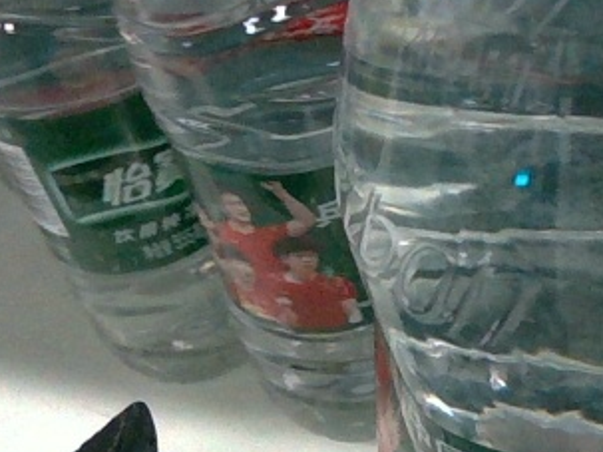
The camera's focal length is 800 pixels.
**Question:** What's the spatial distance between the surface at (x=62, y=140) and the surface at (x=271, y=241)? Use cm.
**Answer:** approx 5.9 centimeters

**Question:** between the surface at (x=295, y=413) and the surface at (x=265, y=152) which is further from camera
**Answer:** I think the surface at (x=295, y=413).

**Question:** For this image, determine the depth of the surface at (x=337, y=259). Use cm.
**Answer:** 18.1 centimeters.

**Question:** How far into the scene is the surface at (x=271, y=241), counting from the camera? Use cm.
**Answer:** That's 17.8 centimeters.

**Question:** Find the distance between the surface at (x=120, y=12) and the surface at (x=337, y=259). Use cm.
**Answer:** 6.8 centimeters or so.

